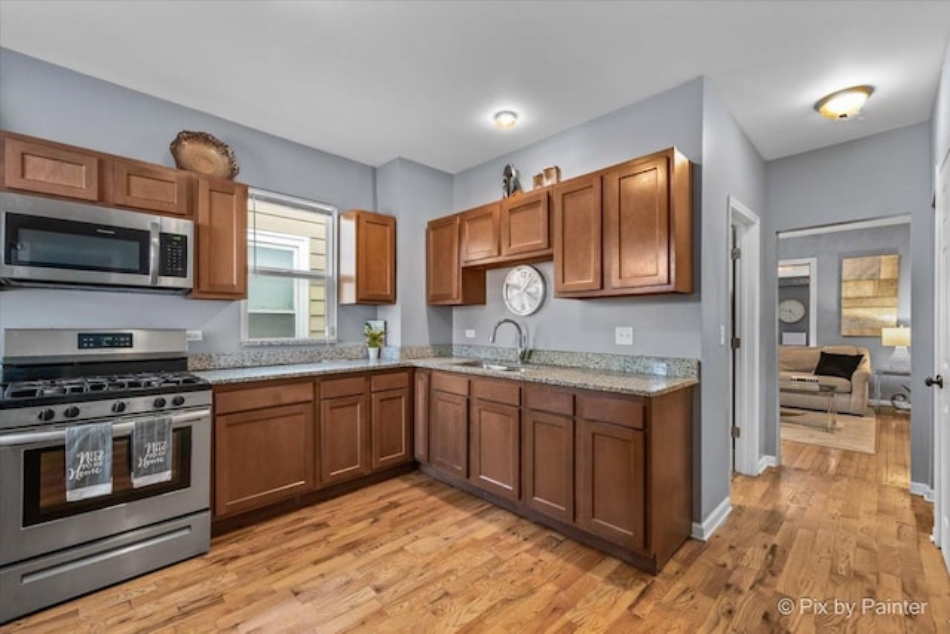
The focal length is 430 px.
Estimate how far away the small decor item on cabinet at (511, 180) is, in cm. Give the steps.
Endpoints: (509, 164), (512, 195)
Actual size ≈ 26.0 cm
Size in the image = √((512 - 509)² + (195 - 164)²) = 31 px
Depth = focal length · actual size / size in the image = 430 · 26.0 / 31 = 360.6 cm
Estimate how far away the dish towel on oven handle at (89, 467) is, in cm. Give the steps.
Endpoints: (89, 424), (89, 499)
Actual size ≈ 34.6 cm
Size in the image = 499 - 424 = 75 px
Depth = focal length · actual size / size in the image = 430 · 34.6 / 75 = 198.4 cm
